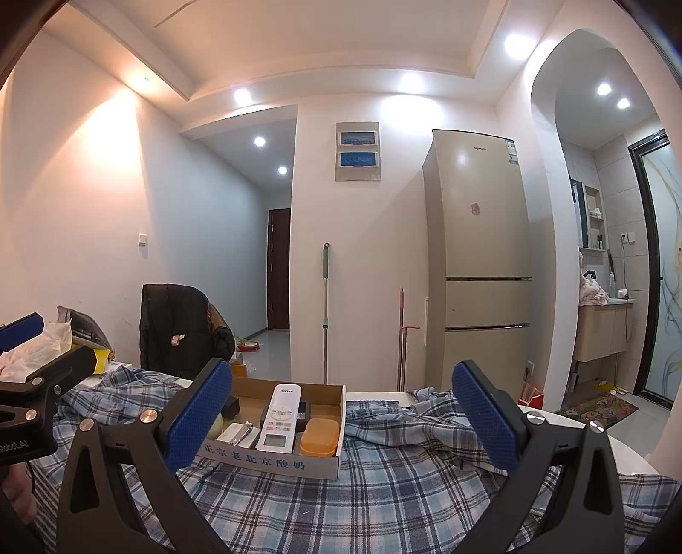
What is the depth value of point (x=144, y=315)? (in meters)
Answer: 1.26 m
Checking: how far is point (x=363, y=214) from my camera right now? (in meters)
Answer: 1.72 m
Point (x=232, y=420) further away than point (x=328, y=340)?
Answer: no
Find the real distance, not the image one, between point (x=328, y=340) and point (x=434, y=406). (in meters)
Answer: 1.41 m
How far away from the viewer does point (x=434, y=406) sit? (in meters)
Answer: 0.35 m
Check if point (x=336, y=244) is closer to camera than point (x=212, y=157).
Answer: yes
